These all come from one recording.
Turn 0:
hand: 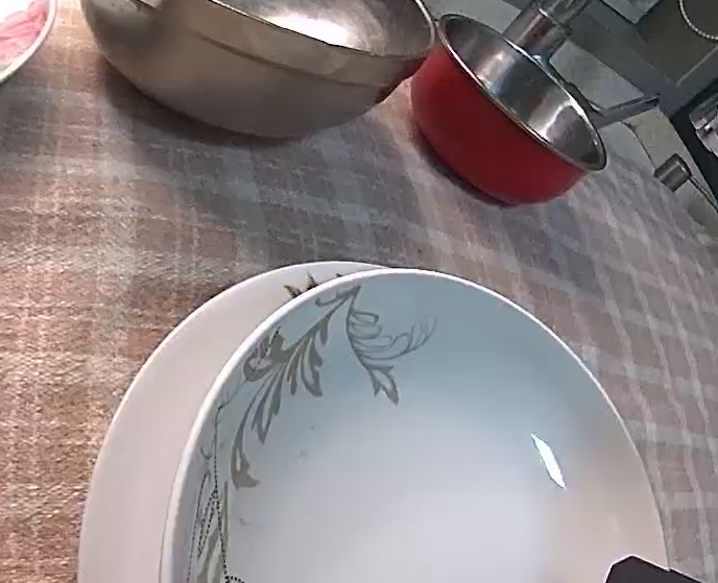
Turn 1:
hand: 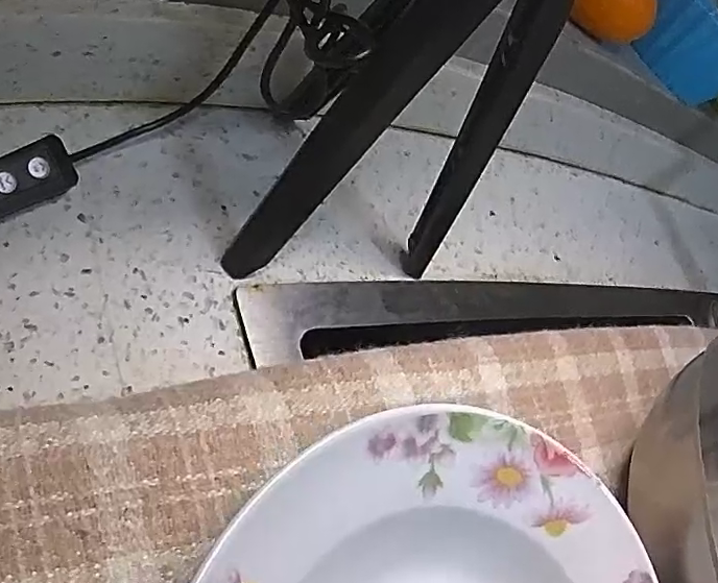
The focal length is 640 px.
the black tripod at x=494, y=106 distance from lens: 213 mm
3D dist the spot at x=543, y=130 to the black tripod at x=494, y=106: 192 mm
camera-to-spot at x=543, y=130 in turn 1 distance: 387 mm
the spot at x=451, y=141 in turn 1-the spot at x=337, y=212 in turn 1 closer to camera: the spot at x=337, y=212 in turn 1
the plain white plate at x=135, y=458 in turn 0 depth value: 135 mm
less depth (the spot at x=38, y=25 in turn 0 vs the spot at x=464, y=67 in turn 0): the spot at x=38, y=25 in turn 0
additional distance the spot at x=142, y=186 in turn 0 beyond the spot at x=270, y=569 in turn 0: 74 mm
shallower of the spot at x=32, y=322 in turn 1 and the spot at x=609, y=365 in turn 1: the spot at x=32, y=322 in turn 1
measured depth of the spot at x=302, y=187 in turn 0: 262 mm
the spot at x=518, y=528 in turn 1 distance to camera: 180 mm
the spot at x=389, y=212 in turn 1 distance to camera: 302 mm
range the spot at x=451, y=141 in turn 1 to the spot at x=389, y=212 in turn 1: 90 mm
